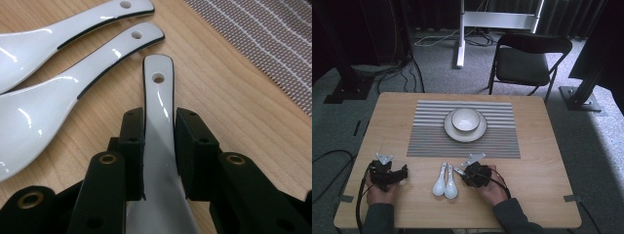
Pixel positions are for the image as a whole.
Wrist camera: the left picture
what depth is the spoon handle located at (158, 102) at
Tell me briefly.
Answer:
3.8 inches.
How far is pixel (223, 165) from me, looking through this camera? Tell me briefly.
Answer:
Depth: 2.8 inches.
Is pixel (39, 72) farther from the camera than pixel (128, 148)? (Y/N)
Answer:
Y
